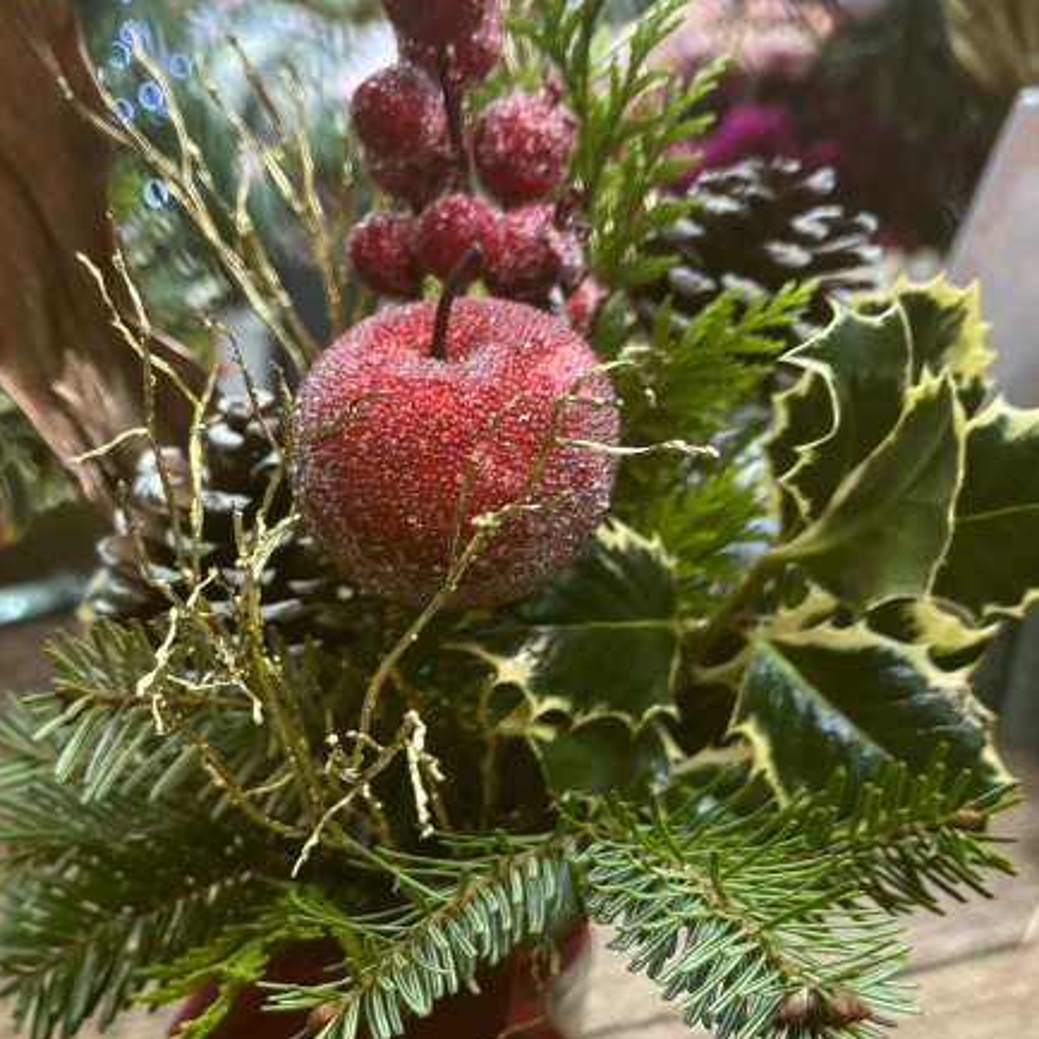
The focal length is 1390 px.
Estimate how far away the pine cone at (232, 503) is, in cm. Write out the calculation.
Endpoints: (84, 599), (355, 599)
Actual span ≈ 5.9 cm
Apparent span = 355 − 84 = 271 px
Distance from the camera = focal length × actual span / apparent span = 1390 × 5.9 / 271 = 30.3 cm
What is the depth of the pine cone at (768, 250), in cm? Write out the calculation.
Endpoints: (655, 246), (879, 246)
Actual span ≈ 6.6 cm
Apparent span = 879 − 655 = 224 px
Distance from the camera = focal length × actual span / apparent span = 1390 × 6.6 / 224 = 41.0 cm
